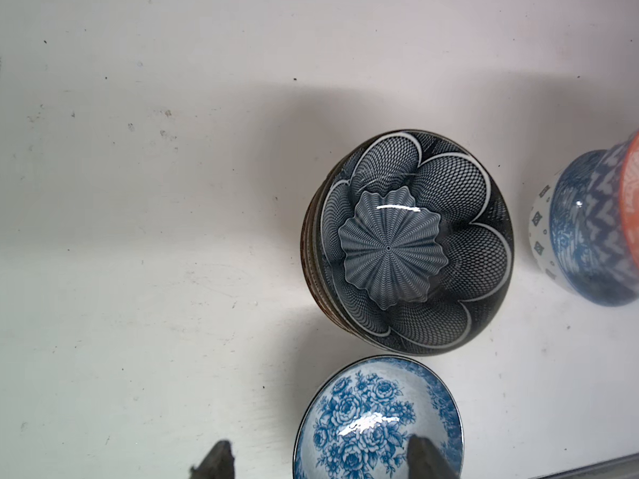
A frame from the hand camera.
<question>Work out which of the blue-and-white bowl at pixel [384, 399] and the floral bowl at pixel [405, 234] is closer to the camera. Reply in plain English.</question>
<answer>The floral bowl is closest.</answer>
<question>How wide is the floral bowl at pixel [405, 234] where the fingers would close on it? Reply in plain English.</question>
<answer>Probably around 0.116 m.</answer>
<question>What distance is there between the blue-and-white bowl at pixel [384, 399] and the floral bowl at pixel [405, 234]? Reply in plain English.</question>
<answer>I'd say 0.127 m.</answer>
